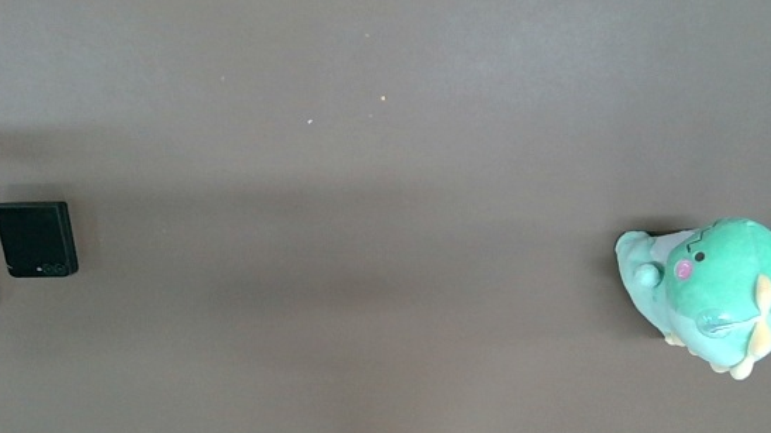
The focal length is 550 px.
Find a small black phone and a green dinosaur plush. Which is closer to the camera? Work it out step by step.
Small black phone: pixel (35, 237), depth ≈ 58.9 cm
Green dinosaur plush: pixel (713, 294), depth ≈ 42.9 cm
Compare the depths: 42.9 < 58.9
Closer: green dinosaur plush
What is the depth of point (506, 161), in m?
0.572
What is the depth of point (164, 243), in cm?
60.3
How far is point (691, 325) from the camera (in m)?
0.450
